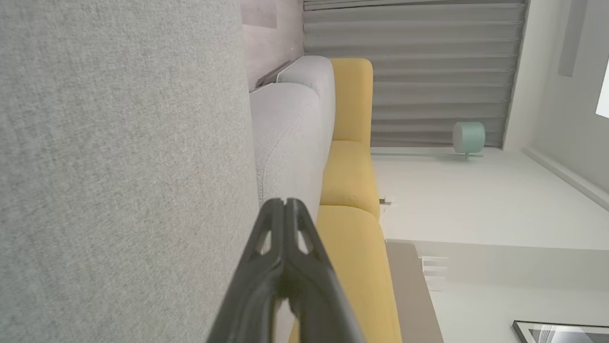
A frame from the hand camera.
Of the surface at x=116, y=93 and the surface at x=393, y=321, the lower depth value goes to the surface at x=116, y=93.
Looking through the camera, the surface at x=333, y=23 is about 3410 mm away.
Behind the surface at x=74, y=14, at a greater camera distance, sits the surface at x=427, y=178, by 2814 mm.
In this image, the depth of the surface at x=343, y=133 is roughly 2883 mm.
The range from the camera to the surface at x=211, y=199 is 252 mm.
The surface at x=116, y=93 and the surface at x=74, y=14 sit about 35 mm from each other.
